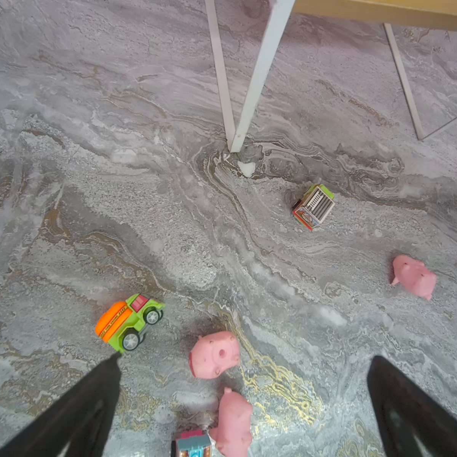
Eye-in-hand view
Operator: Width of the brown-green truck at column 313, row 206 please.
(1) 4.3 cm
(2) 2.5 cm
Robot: (1)
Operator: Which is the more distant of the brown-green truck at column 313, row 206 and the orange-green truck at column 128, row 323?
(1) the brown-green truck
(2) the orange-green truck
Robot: (1)
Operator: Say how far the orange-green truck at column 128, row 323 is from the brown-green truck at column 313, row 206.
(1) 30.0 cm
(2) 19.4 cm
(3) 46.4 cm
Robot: (2)
